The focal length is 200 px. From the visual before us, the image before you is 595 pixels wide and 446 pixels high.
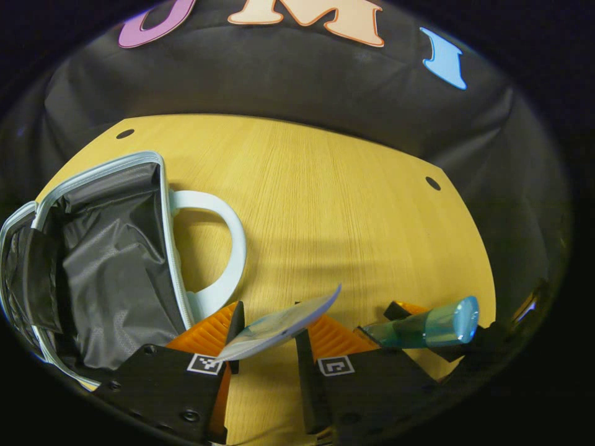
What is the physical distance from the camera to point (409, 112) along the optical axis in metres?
0.339

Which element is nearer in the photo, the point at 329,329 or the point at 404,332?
the point at 329,329

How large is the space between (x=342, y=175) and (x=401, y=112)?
25.9 centimetres

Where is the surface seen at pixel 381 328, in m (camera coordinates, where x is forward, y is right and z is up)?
(0.155, 0.085, -0.114)

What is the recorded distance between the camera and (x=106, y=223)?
0.165 metres

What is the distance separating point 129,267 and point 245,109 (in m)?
0.464

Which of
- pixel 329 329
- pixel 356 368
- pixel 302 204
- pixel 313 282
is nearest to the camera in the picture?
pixel 356 368

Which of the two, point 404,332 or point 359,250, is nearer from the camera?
point 404,332

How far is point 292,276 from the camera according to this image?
20.3 cm

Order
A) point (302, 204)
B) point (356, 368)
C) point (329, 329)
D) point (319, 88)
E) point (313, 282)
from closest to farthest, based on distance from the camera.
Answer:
point (356, 368), point (329, 329), point (313, 282), point (302, 204), point (319, 88)

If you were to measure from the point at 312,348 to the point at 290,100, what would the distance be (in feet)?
1.643

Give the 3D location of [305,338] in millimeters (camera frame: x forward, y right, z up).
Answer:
(87, 6, -68)

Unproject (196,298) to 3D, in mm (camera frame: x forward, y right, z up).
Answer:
(145, -86, -75)

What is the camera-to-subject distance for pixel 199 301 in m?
0.144

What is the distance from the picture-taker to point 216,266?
7.76 inches

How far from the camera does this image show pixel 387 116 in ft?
1.211

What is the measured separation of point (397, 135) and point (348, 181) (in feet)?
0.860

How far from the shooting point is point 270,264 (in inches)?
8.14

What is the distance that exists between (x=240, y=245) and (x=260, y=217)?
75 mm

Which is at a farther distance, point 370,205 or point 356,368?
point 370,205

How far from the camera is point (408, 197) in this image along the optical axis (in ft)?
1.131

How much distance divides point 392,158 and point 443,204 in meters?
0.179

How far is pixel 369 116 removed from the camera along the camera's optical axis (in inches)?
14.97
